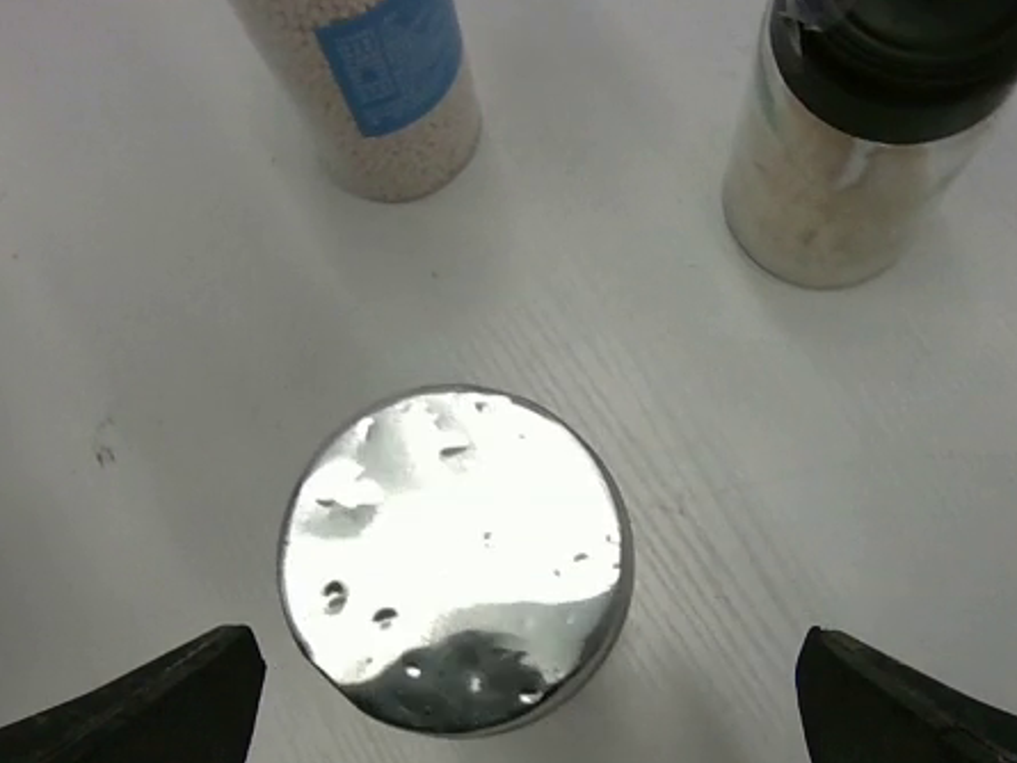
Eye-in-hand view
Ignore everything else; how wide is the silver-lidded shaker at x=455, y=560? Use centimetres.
approximately 6 centimetres
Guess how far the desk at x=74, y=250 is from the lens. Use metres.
approximately 0.32 metres
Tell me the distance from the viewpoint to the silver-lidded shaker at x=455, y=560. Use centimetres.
approximately 14 centimetres
